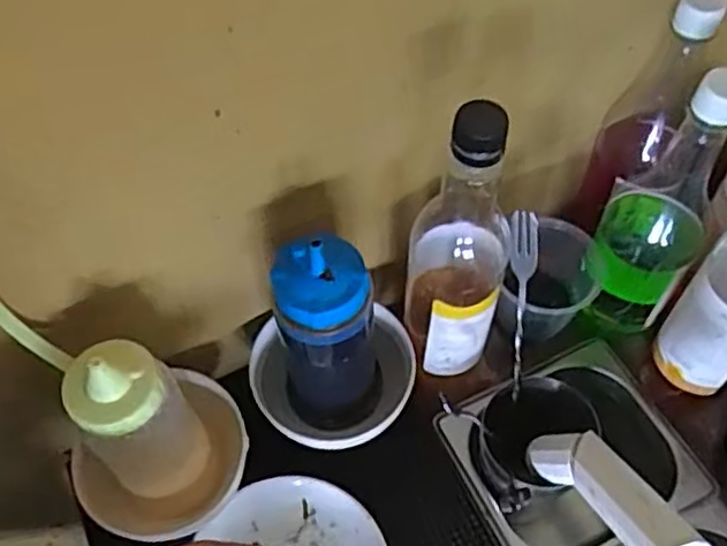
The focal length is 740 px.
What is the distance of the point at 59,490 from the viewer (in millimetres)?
632

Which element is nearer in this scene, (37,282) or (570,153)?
(37,282)

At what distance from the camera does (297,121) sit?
0.451 metres

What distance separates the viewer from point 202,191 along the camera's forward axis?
45.1 centimetres

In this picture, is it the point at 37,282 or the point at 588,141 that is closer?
the point at 37,282

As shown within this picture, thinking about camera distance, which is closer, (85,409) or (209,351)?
(85,409)

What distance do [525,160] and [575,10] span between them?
14.3 cm

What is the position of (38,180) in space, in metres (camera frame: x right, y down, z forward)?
(-0.169, -0.048, 0.383)

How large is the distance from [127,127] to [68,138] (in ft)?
0.098

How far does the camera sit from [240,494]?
1.871 ft

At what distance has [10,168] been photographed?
37.1 centimetres

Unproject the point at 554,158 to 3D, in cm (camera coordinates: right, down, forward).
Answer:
(16.2, -9.7, 63.1)

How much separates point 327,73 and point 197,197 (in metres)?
0.109

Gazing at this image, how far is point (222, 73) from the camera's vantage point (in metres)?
0.399

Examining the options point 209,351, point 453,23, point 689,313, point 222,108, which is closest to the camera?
point 222,108

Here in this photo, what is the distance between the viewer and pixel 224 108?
0.416m

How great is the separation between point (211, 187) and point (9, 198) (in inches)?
4.51

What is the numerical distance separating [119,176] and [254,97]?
88 millimetres

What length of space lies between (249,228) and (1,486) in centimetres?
31.1

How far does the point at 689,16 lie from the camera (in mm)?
501

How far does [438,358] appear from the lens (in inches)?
22.72

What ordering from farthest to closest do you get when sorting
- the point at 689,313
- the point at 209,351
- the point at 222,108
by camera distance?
the point at 209,351 > the point at 689,313 > the point at 222,108

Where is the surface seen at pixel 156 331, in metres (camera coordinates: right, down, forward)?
(-0.152, 0.043, 0.540)
